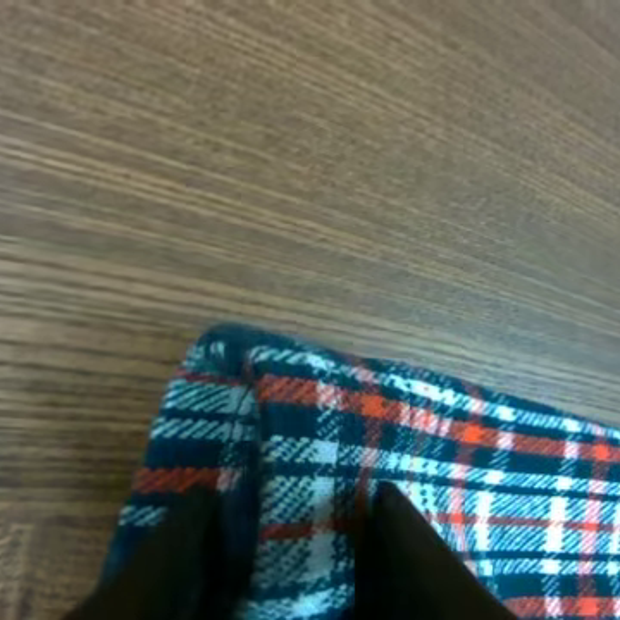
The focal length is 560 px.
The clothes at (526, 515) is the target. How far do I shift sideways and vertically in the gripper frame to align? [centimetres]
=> Go 5.9 cm to the right and 3.8 cm down.
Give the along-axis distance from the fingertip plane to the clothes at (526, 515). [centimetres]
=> 3.5 cm from the fingertips.
